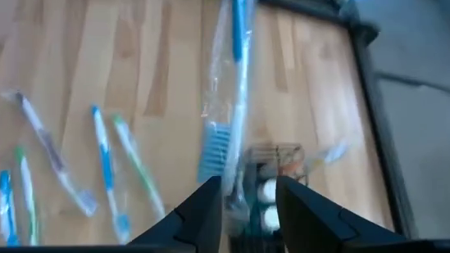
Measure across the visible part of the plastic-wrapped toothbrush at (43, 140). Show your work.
Actual size ≈ 19.3 cm
Endpoints: (9, 90), (93, 213)
Size in pixels = √((93 - 9)² + (213 - 90)²) = 149 px
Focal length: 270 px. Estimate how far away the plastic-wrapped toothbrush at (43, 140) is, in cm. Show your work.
Depth = focal length × actual size / size in pixels = 270 × 19.3 / 149 = 35.0 cm
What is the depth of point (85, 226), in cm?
32.1
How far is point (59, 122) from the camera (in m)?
0.349
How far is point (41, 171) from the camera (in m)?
0.323
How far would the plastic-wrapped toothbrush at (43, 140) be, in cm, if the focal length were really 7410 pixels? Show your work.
Depth = focal length × actual size / size in pixels = 7410 × 19.3 / 149 = 959.8 cm
